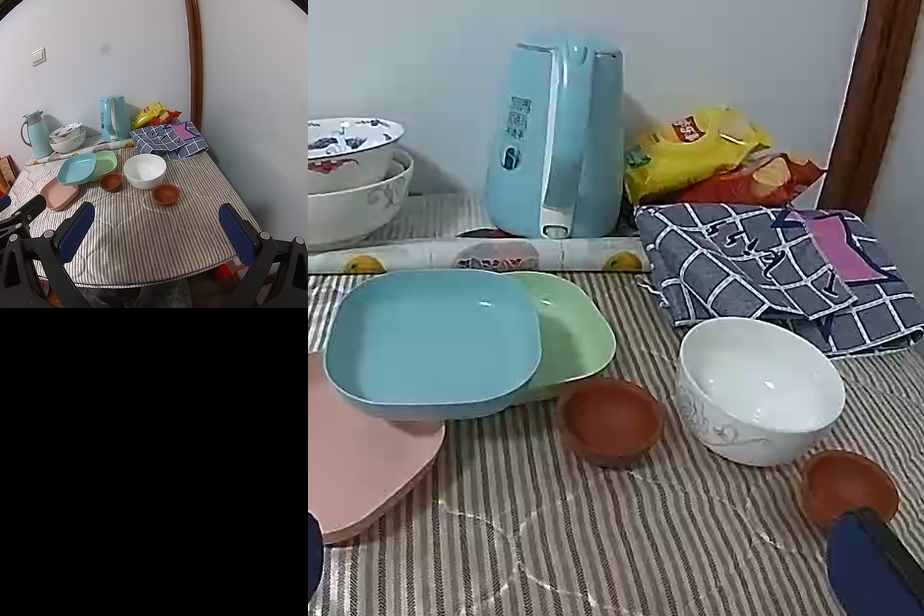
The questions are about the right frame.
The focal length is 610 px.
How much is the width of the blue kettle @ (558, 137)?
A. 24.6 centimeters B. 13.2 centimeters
B. 13.2 centimeters

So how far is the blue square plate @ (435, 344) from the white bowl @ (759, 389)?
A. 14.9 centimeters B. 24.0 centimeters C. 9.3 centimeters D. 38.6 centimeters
B. 24.0 centimeters

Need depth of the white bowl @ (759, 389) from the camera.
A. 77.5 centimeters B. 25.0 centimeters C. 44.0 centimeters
C. 44.0 centimeters

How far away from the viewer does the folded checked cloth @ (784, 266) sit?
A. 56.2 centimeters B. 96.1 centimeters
A. 56.2 centimeters

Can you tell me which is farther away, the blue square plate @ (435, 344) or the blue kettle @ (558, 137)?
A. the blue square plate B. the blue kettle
B. the blue kettle

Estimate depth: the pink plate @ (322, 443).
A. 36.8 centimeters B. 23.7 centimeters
A. 36.8 centimeters

